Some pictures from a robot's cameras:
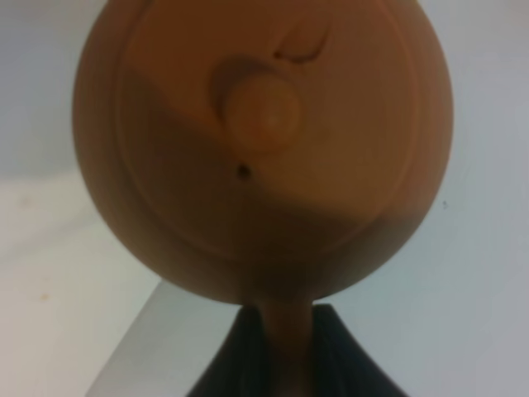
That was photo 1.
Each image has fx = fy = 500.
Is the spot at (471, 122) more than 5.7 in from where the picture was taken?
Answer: yes
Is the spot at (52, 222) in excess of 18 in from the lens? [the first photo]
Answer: no
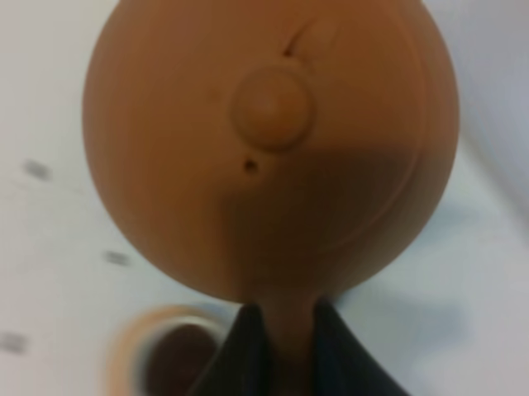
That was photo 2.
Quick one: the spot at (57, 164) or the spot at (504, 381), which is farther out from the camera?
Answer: the spot at (504, 381)
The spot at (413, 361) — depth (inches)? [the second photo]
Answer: about 13.0 in
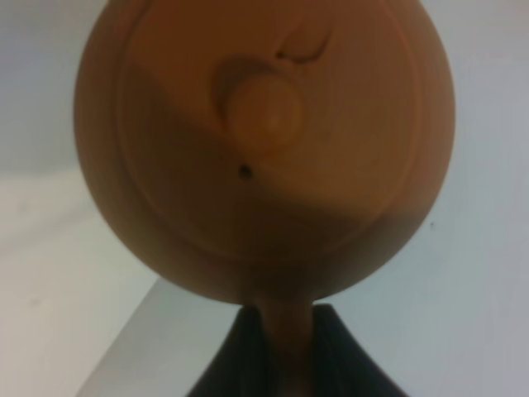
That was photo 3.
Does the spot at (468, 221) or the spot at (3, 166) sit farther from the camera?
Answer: the spot at (468, 221)
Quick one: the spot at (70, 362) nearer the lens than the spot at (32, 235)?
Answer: no
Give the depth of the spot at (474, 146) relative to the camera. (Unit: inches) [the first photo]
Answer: about 11.3 in
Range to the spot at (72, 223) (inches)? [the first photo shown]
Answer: about 9.6 in
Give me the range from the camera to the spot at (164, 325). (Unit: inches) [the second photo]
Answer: about 11.1 in
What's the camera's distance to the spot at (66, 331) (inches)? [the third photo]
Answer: about 12.6 in
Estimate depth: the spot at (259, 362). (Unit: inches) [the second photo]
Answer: about 3.7 in
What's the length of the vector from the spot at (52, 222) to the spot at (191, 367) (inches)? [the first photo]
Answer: about 8.9 in
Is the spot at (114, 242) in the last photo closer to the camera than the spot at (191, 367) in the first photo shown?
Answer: yes
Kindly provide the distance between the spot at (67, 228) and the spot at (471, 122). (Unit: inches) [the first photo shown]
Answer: about 8.7 in
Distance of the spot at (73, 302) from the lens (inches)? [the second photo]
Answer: about 10.7 in
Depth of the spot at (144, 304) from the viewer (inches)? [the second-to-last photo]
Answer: about 11.1 in
